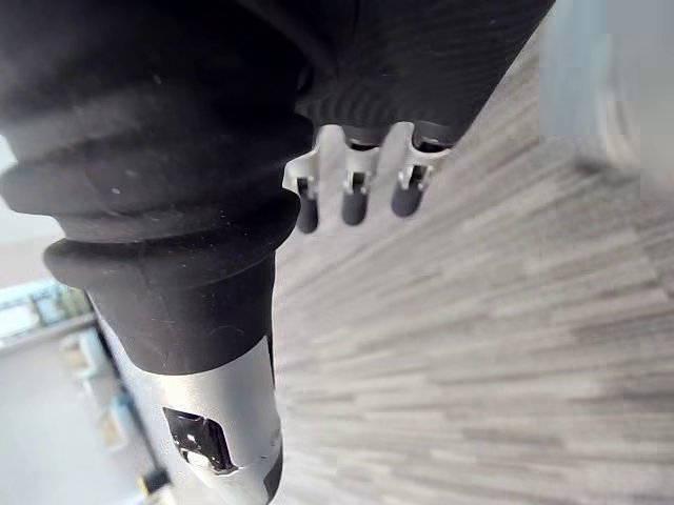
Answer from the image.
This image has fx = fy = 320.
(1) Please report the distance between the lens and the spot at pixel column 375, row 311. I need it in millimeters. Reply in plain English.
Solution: The spot at pixel column 375, row 311 has a depth from the camera of 850 millimeters.
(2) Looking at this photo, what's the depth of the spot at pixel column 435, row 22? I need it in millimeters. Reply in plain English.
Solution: The depth of the spot at pixel column 435, row 22 is 72 millimeters.
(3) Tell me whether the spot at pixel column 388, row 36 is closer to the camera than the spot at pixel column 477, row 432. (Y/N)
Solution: Y.
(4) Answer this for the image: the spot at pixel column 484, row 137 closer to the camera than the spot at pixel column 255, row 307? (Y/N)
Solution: N.
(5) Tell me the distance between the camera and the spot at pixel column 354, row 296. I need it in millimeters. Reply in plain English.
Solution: In this image, the depth of the spot at pixel column 354, row 296 is roughly 886 millimeters.
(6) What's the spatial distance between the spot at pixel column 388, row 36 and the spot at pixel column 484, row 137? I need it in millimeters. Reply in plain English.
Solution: The vector from the spot at pixel column 388, row 36 to the spot at pixel column 484, row 137 has a length of 562 millimeters.
